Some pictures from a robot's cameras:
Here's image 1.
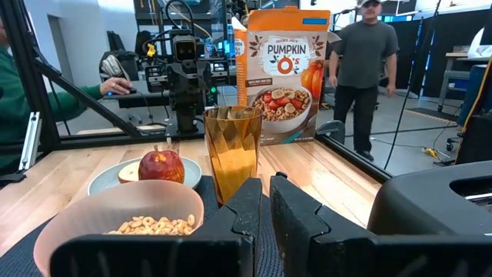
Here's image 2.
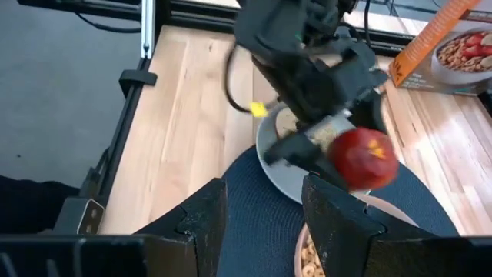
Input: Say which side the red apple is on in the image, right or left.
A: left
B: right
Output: B
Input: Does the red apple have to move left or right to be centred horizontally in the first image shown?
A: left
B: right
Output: B
